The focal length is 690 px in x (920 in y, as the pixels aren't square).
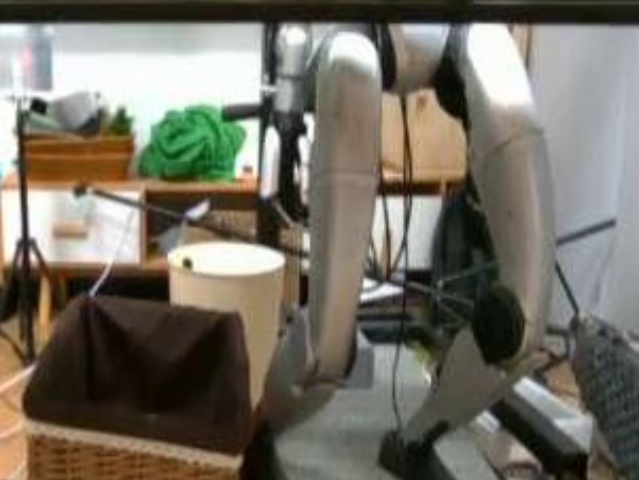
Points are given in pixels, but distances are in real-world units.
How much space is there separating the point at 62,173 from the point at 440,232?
1.301m

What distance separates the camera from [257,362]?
54.56 inches

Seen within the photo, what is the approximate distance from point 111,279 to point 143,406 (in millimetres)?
1061

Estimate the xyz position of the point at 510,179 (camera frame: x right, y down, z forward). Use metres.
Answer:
(0.277, -0.065, 1.103)

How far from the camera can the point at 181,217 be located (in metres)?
2.131

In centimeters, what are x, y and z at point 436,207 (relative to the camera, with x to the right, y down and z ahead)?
(40.6, -8.4, 262.4)

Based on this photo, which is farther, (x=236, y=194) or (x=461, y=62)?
(x=236, y=194)

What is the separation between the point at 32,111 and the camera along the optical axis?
87.46 inches

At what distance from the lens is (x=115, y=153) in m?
2.225

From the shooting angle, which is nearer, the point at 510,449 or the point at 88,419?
the point at 88,419

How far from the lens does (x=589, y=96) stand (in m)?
2.070

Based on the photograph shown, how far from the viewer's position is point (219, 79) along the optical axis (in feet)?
8.413

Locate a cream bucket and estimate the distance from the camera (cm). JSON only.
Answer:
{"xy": [251, 285], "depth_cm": 135.5}

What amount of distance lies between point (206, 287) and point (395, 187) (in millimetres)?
1190

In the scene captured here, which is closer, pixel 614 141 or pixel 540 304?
pixel 540 304

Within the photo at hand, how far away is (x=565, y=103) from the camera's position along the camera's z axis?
2184 mm

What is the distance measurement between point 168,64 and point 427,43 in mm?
1591

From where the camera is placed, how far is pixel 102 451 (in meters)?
0.898

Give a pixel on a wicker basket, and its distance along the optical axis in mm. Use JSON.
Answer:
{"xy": [145, 468], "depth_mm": 912}
